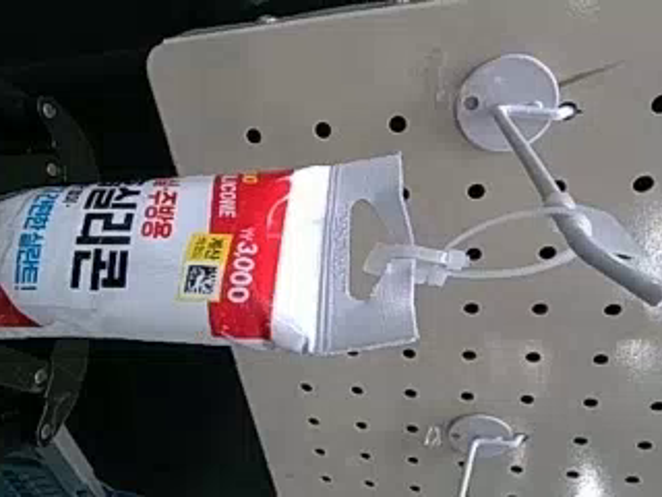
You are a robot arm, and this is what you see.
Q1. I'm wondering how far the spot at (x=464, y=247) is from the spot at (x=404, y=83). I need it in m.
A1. 0.073 m

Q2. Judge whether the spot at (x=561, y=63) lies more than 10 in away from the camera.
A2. No

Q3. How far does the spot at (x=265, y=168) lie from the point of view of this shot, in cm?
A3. 18.8 cm

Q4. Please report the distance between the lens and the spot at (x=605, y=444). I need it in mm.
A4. 239 mm

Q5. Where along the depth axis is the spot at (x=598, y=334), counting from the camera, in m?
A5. 0.205 m

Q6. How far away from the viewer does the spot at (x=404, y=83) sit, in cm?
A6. 16.4 cm

